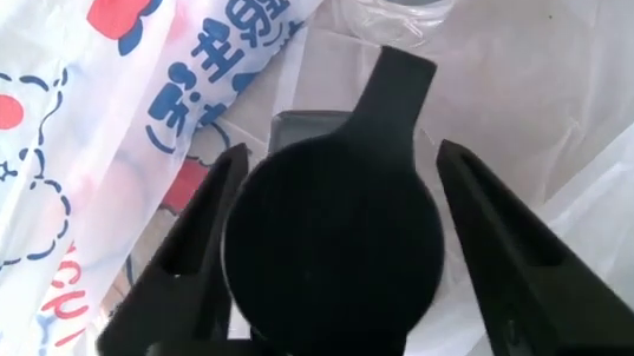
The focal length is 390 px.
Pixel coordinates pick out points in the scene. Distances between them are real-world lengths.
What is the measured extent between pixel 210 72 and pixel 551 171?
0.596ft

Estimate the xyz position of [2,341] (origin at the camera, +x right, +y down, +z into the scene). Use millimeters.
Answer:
(-105, 55, 126)

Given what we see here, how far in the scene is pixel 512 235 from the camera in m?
0.088

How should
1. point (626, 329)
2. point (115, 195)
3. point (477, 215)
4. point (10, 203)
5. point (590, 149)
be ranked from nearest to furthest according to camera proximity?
point (626, 329) < point (477, 215) < point (10, 203) < point (115, 195) < point (590, 149)

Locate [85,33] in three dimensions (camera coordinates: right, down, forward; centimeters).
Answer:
(-8.2, -5.1, 13.3)

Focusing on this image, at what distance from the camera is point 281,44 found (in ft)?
0.632

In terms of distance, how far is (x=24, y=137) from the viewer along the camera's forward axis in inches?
5.28

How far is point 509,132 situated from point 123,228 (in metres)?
0.196

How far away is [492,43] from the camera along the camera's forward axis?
0.676ft

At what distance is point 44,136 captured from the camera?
124 mm

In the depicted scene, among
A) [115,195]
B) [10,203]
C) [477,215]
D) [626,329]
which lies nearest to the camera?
[626,329]

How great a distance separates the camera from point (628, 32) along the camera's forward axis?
0.685 ft

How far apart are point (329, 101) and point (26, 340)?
157 millimetres

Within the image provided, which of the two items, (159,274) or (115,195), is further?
(115,195)

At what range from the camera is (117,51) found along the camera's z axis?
0.455 feet

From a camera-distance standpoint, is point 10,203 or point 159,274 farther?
point 10,203

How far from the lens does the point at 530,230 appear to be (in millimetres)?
87

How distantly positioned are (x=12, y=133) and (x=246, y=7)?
0.108 metres

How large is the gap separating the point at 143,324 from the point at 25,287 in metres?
0.090

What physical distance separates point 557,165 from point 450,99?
6.6 centimetres

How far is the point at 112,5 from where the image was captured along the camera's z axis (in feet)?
0.447

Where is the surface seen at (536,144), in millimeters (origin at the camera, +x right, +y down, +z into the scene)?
(117, -18, 205)

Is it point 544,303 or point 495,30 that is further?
point 495,30
